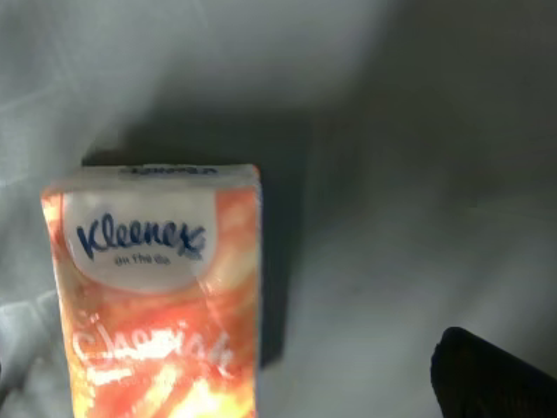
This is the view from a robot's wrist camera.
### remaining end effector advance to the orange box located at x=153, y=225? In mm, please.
The orange box is 16 millimetres ahead.

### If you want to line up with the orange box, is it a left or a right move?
Should be left.

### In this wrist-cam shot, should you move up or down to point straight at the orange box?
Up from the camera's view.

